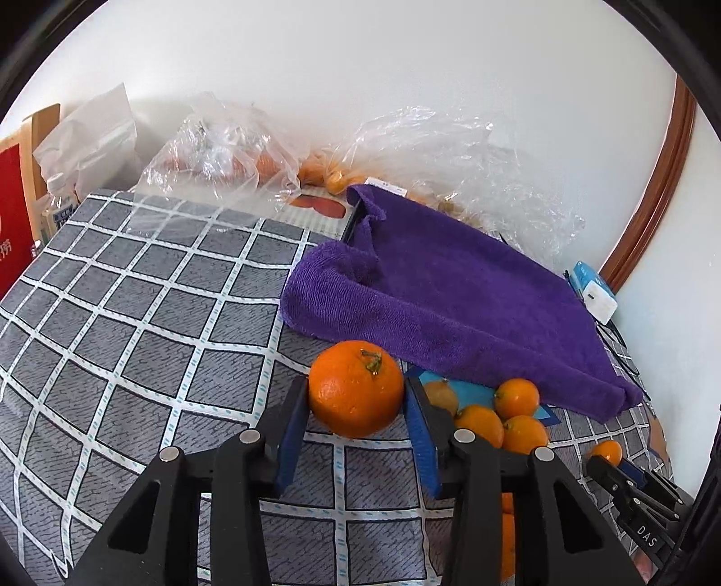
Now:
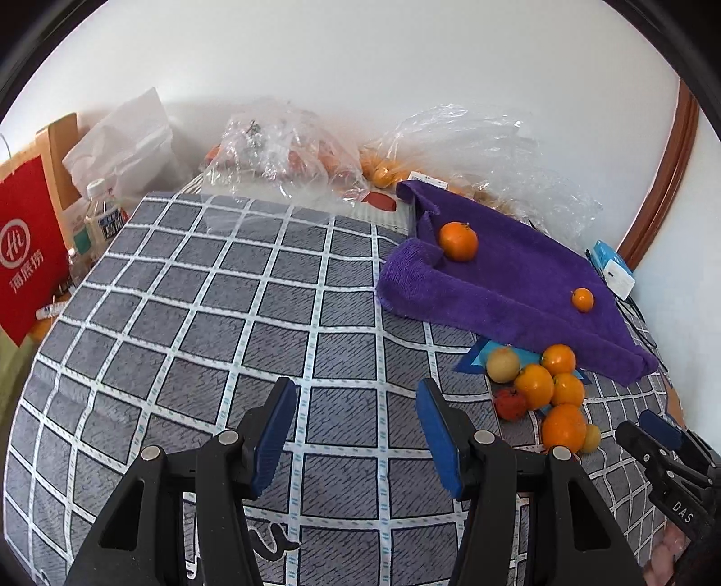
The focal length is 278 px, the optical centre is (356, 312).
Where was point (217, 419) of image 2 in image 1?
[89, 430]
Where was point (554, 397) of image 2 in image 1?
[504, 446]
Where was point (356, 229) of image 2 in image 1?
[284, 234]
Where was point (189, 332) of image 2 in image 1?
[86, 336]
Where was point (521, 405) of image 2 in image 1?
hidden
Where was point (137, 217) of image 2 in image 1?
[77, 215]
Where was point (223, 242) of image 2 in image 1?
[143, 244]
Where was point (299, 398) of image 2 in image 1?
[168, 421]
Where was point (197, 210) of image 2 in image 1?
[129, 209]
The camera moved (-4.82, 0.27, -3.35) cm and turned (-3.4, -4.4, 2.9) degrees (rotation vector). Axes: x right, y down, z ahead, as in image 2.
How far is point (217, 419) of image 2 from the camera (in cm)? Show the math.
Match in image 1: (89, 430)
Lens distortion: too large to triangulate
Depth ≈ 12.3 cm
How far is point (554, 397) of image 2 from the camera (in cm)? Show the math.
Match in image 1: (504, 446)
Lens distortion: too large to triangulate
Depth ≈ 16.6 cm
